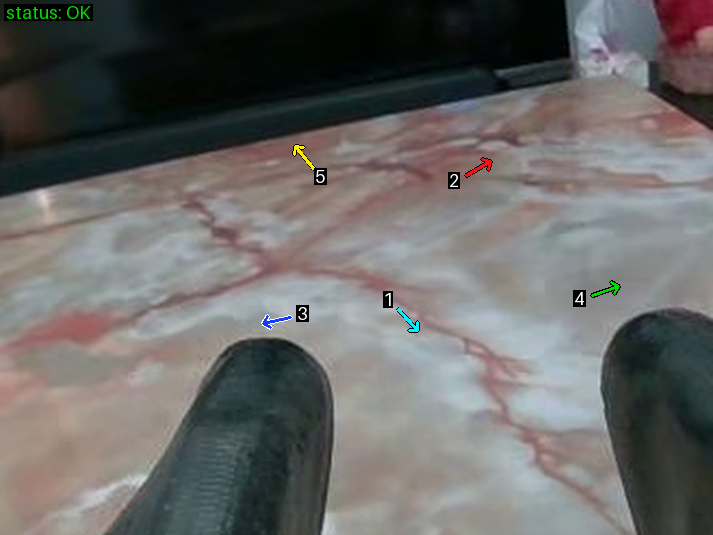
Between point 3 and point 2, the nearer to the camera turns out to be point 3.
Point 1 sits 39 cm from the camera.
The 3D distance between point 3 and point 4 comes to 17 cm.
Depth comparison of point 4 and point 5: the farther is point 5.
